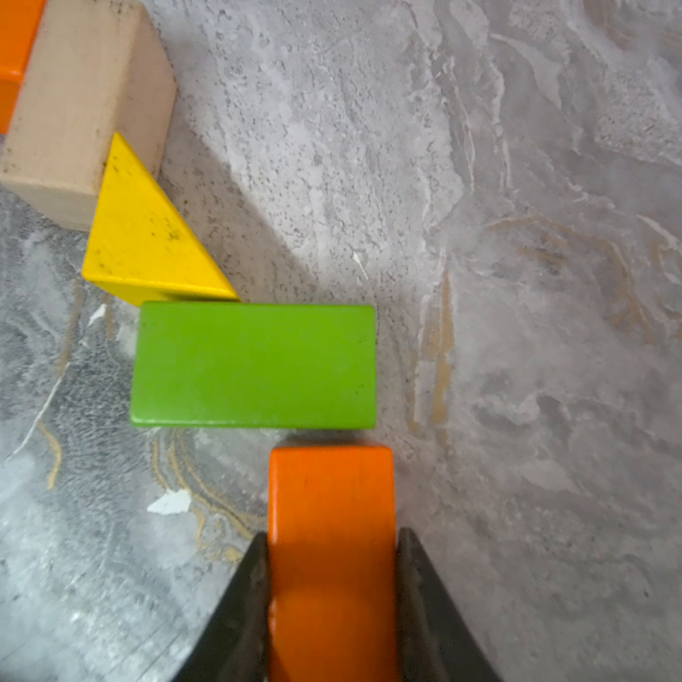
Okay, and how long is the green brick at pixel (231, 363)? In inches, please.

Roughly 2.4 inches.

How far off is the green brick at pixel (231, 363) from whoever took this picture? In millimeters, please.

That's 96 millimeters.

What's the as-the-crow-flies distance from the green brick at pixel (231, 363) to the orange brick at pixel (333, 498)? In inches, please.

Just about 1.5 inches.

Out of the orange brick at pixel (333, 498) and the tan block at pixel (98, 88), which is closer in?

That would be the orange brick.

